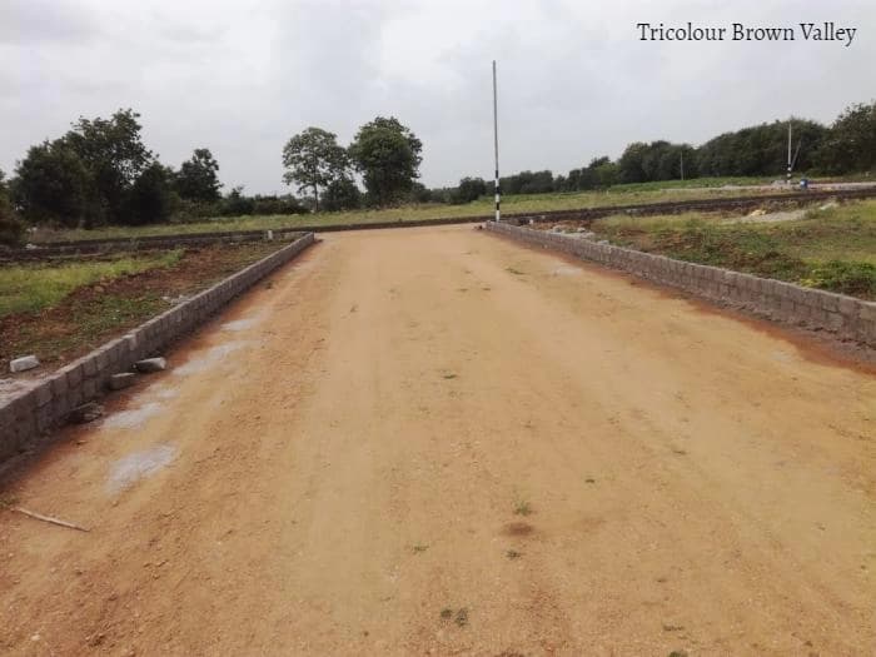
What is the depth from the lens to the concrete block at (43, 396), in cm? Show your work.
Edge pixels: (40, 383), (45, 404)
True size across the view: about 15.6 cm
Size in pixels = sqrt((45 - 40)^2 + (404 - 383)^2) = 22 px
Focal length: about 700 px
Depth = focal length * true size / size in pixels = 700 * 15.6 / 22 = 496.4 cm
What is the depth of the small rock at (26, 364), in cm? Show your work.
Edge pixels: (8, 367), (39, 360)
True size across the view: about 27.9 cm
Size in pixels = sqrt((39 - 8)^2 + (367 - 360)^2) = 32 px
Depth = focal length * true size / size in pixels = 700 * 27.9 / 32 = 610.3 cm
